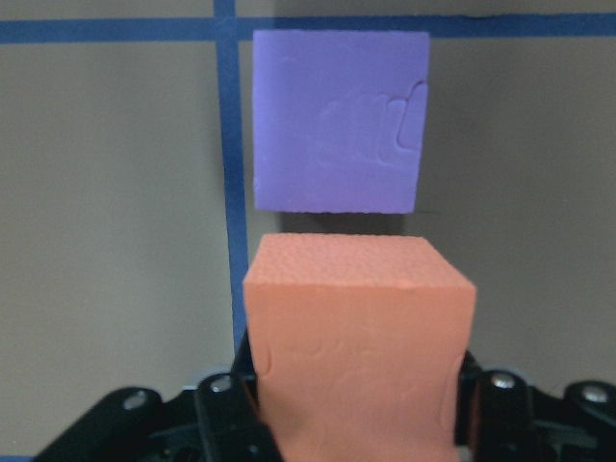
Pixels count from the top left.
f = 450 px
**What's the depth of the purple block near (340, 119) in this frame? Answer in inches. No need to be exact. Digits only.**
6

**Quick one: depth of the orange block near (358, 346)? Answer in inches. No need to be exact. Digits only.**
5

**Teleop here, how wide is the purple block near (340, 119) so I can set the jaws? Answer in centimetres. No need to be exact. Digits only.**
6

